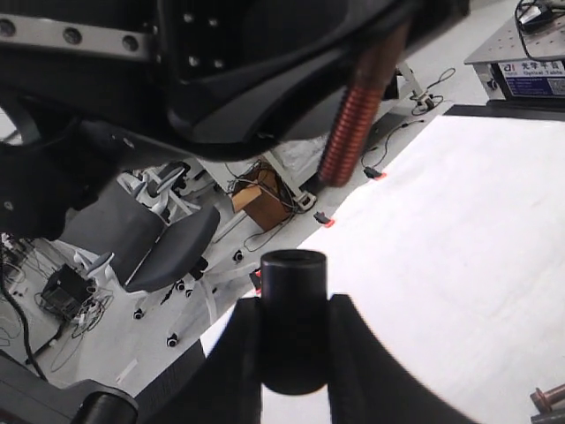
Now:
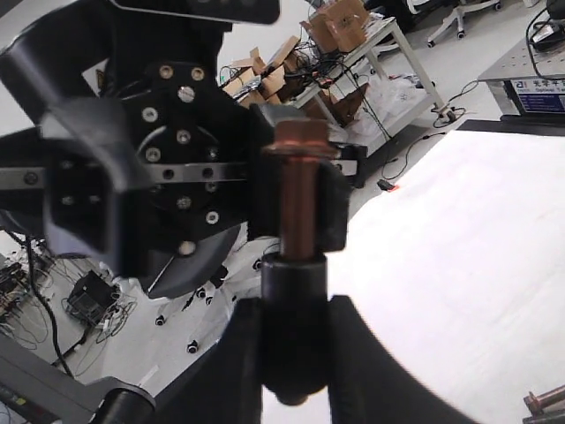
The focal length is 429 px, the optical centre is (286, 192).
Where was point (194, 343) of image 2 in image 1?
[174, 336]
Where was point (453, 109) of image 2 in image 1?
[431, 96]
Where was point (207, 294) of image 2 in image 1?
[187, 287]
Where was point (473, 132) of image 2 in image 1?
[461, 116]
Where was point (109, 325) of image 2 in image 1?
[85, 319]
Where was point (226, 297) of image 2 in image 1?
[206, 289]
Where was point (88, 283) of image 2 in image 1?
[62, 277]
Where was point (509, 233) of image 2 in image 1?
[505, 222]
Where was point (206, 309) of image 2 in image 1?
[185, 302]
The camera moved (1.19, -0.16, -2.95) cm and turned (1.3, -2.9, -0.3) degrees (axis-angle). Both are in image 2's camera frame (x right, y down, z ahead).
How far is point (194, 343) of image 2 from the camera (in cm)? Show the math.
Match in image 1: (174, 336)
Lens distortion: small
With the camera's turn undone = (174, 336) rotated by (-1.3, 2.9, 0.3) degrees = (195, 345)
Parallax in y = 345 − 343 = 2 px, too small to triangulate
Depth by eye ≈ 235.4 cm
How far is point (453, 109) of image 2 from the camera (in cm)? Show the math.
Match in image 1: (431, 96)
Lens distortion: small
With the camera's turn undone = (431, 96) rotated by (-1.3, 2.9, 0.3) degrees = (455, 105)
Parallax in y = 105 − 109 = -4 px, too small to triangulate
Depth by eye ≈ 255.2 cm
